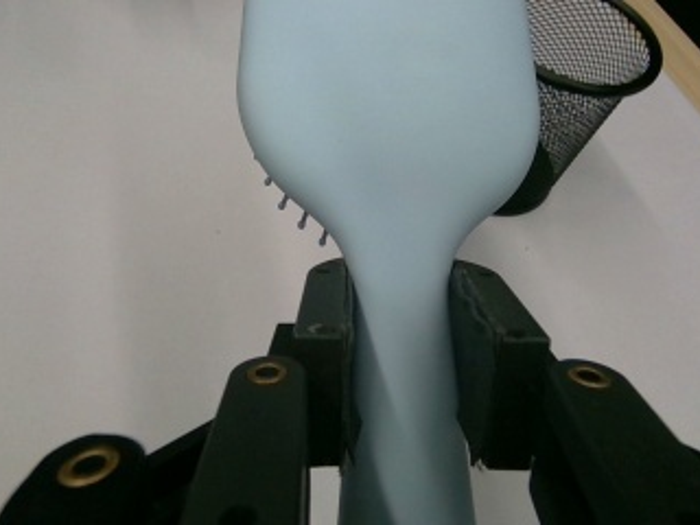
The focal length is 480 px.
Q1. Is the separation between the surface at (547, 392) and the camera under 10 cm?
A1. Yes.

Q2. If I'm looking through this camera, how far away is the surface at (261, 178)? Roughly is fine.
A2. 27 cm.

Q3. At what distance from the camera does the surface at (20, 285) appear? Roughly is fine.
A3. 23 cm.

